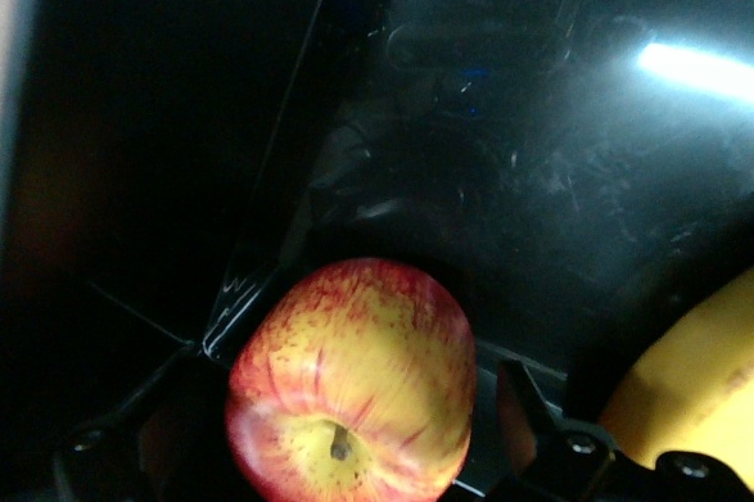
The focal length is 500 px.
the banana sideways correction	Right by 98 mm
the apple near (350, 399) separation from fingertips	50 mm
